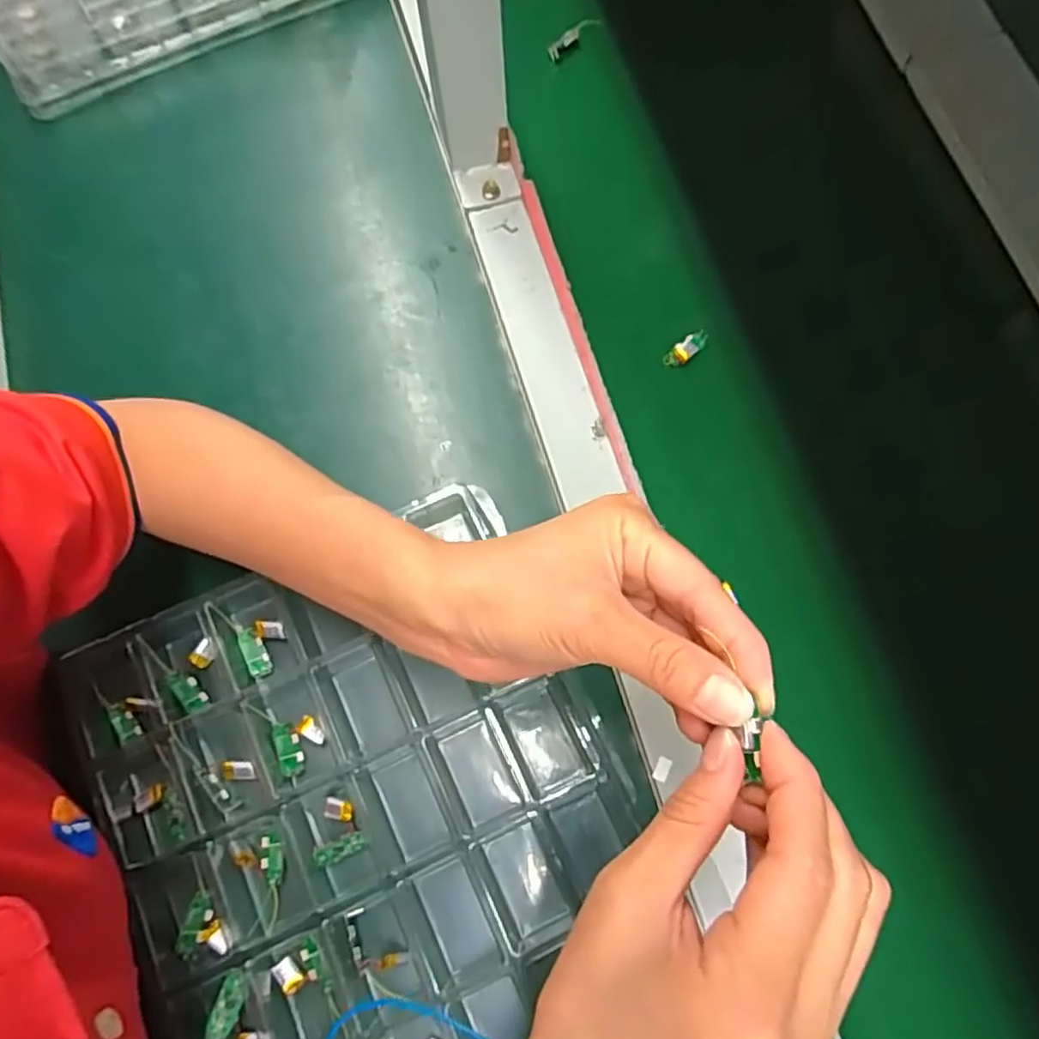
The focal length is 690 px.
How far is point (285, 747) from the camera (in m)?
0.36
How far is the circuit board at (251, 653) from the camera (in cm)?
37.7
